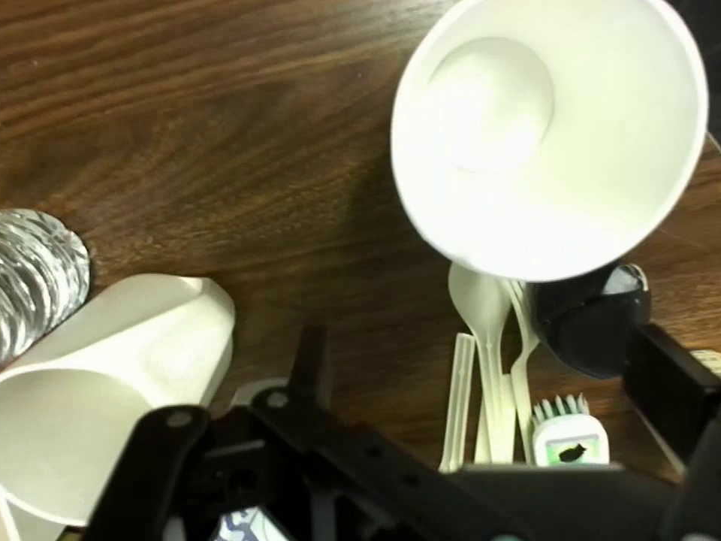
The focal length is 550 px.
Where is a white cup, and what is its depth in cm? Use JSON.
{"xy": [550, 138], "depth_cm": 25.6}
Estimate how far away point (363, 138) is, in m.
0.269
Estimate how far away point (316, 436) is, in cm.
9.8
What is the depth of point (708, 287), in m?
0.288
